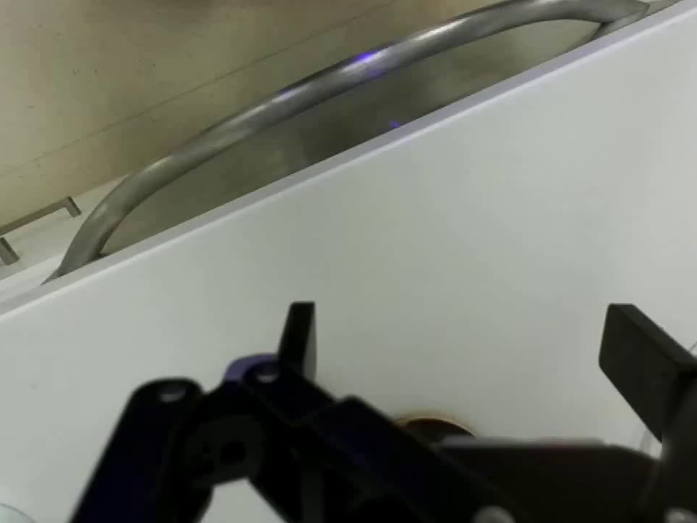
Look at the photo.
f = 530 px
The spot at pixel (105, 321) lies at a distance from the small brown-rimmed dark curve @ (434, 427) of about 29.7 cm.
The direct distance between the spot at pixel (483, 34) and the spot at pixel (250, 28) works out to 80.8 cm.
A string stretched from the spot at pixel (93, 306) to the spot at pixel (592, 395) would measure 44.7 cm.
